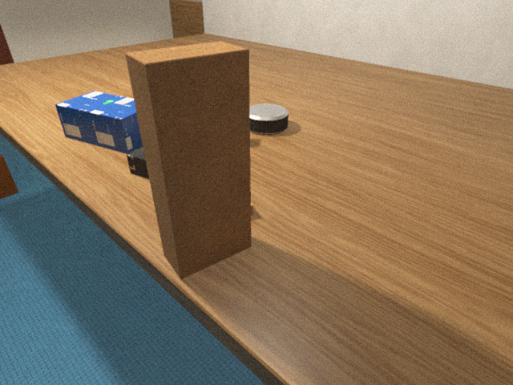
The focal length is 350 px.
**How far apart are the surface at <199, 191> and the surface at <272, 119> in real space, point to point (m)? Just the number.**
0.359

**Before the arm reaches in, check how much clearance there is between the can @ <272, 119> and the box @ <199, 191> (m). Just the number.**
0.277

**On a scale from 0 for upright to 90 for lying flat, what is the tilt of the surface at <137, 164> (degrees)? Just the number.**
0

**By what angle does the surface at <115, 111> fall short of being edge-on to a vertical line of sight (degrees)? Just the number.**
90

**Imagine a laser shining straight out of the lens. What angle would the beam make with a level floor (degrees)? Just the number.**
33

